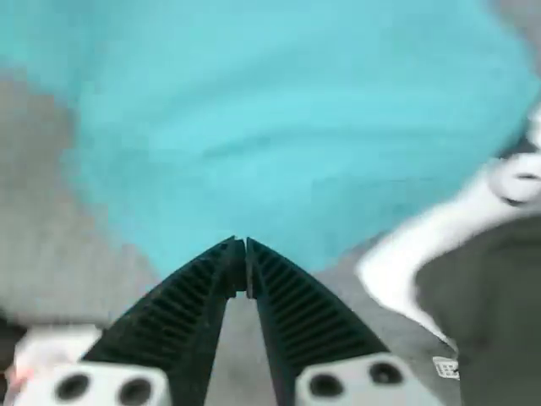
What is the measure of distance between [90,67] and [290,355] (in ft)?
0.515

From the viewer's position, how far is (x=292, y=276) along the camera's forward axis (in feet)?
0.367

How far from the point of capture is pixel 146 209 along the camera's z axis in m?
0.212

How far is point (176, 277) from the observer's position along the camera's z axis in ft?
0.354

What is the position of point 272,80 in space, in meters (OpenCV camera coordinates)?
(0.003, -0.053, 0.174)

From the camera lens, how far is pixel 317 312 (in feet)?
0.317

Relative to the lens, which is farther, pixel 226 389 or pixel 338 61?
pixel 226 389

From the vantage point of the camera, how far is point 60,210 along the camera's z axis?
8.51 inches

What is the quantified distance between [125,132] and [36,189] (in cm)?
6.5

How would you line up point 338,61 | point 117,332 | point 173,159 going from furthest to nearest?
point 173,159
point 338,61
point 117,332

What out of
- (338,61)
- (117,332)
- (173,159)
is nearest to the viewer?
(117,332)

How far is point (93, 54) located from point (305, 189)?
0.387 ft

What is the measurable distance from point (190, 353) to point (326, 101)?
0.130 metres

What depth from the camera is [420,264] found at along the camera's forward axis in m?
0.191

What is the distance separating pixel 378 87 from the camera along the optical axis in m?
0.173

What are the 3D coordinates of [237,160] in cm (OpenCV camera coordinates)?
(-1.4, -1.9, 19.4)

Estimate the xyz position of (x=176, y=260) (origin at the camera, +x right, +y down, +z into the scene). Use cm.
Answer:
(-5.3, 3.7, 22.9)

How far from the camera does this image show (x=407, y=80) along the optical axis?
0.170 metres

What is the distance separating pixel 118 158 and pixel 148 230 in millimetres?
45

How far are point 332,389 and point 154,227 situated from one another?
0.162 meters

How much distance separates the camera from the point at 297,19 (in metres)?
0.162

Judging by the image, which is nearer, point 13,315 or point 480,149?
point 480,149

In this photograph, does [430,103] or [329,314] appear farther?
[430,103]
